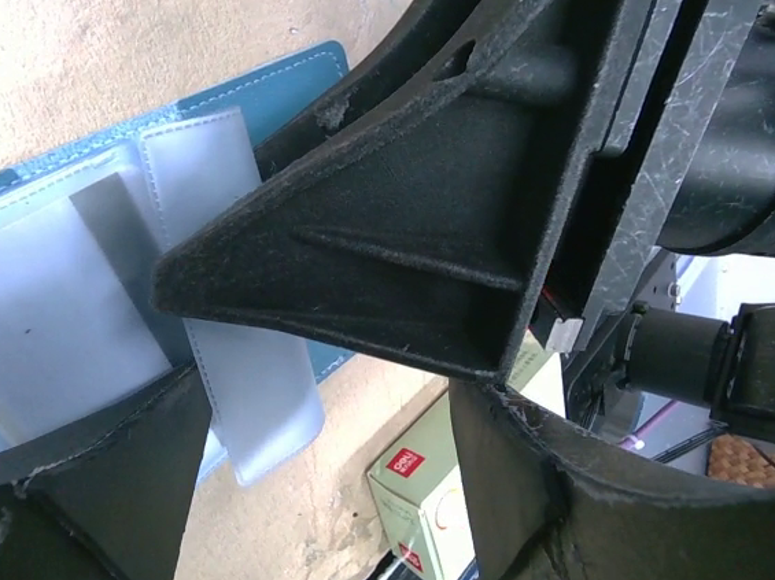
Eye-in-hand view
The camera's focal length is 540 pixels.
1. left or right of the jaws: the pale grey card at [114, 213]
left
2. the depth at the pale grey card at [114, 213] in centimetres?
13.9 centimetres
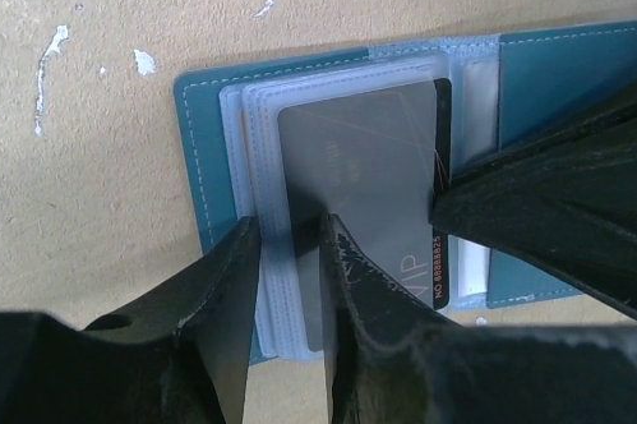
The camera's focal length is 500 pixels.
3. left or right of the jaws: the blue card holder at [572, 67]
right
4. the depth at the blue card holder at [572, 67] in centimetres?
15.9 centimetres
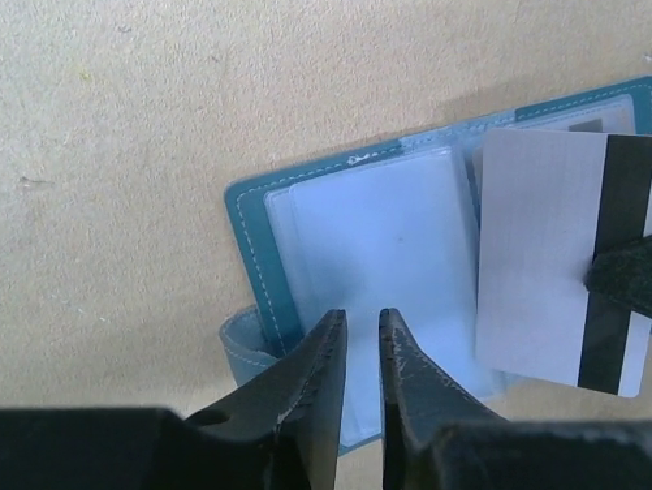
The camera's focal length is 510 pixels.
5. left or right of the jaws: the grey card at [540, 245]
right
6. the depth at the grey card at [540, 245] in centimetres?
15.8 centimetres
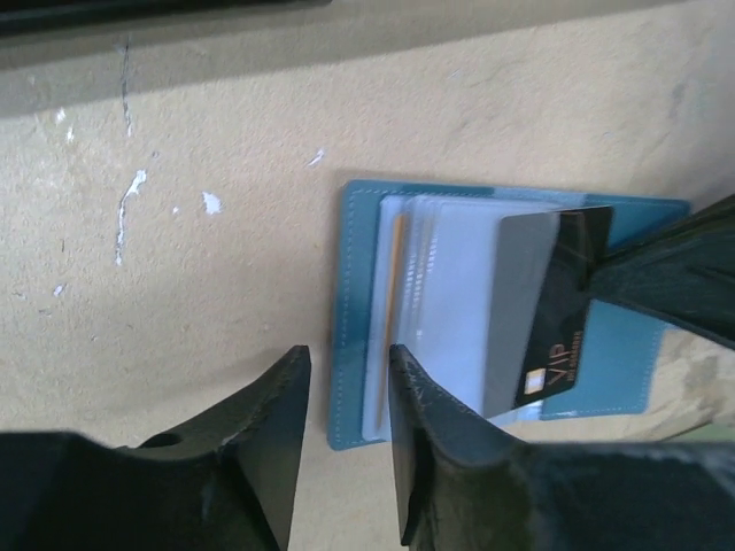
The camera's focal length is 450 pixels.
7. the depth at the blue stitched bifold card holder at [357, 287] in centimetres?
15.7 centimetres
